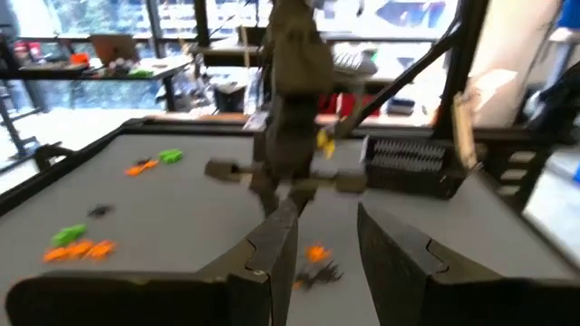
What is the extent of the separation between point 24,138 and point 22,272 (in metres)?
2.760

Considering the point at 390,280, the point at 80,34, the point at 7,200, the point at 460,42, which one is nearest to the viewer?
the point at 390,280

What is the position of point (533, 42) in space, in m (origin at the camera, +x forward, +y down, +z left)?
(2.729, -1.165, -2.261)

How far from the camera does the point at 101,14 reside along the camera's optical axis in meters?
2.786

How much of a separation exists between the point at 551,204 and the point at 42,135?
153.11 inches

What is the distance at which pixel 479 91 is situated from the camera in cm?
283.1

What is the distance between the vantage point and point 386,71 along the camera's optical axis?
107.4 centimetres

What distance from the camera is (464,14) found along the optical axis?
0.527m

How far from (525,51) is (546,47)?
16.3cm

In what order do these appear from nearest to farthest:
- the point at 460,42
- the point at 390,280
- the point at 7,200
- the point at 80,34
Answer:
the point at 390,280
the point at 7,200
the point at 460,42
the point at 80,34

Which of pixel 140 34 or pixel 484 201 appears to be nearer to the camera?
pixel 484 201

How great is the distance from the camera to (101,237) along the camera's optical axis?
1.188 feet

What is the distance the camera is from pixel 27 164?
219.9cm

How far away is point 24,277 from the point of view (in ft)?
1.005

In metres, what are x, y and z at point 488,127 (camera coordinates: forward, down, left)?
(0.681, -0.091, -0.457)

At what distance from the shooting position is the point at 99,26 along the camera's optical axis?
282.5cm

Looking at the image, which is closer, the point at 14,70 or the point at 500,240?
the point at 500,240

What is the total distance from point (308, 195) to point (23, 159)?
2.862 meters

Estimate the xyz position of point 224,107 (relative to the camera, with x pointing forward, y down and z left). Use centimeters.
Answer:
(294.6, -59.0, 68.5)

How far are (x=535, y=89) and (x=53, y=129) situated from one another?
15.323 ft

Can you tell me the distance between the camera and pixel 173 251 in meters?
0.342

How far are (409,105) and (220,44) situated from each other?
2393 millimetres

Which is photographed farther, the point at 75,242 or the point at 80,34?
the point at 80,34
